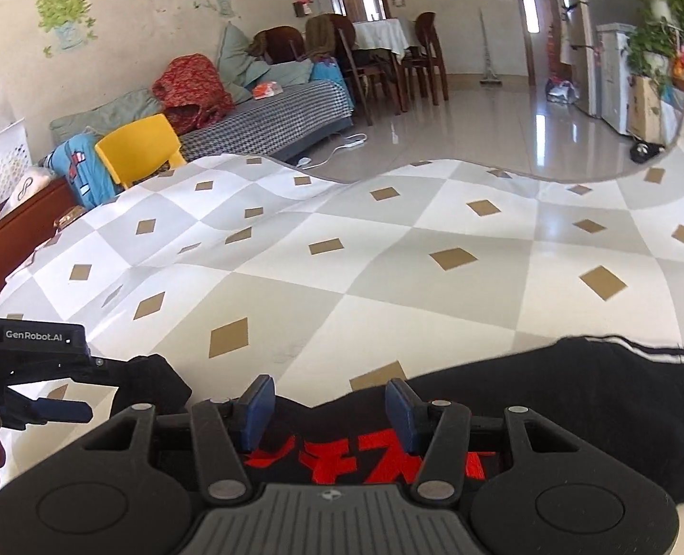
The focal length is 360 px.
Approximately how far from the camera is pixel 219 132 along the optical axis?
4.146 feet

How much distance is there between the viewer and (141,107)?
53.45 inches

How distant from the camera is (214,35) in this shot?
185.4 centimetres

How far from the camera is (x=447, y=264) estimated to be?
0.376 metres

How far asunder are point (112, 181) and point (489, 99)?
3.155m

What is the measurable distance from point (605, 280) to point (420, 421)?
33.4 cm

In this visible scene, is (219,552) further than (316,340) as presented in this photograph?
No

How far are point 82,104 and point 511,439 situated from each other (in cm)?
191.3

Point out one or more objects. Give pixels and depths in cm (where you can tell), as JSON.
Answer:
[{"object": "sofa", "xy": [270, 114], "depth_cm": 151.2}, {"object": "black shirt", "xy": [590, 414]}, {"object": "yellow chair", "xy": [139, 149], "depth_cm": 90.5}, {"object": "white-striped cuff", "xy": [657, 352]}]

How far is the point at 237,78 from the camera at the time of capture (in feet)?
6.281

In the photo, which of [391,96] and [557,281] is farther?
[391,96]

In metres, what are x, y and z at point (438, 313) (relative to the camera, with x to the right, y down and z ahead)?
(0.089, 0.033, 0.318)

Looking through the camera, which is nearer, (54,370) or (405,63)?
(54,370)

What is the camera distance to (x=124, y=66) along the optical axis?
1361 mm

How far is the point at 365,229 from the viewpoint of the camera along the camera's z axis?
1.697 feet

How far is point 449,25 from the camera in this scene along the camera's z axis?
3.512 meters

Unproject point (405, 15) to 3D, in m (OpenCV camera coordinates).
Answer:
(0.841, -3.366, 3.594)

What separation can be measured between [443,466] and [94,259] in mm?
796
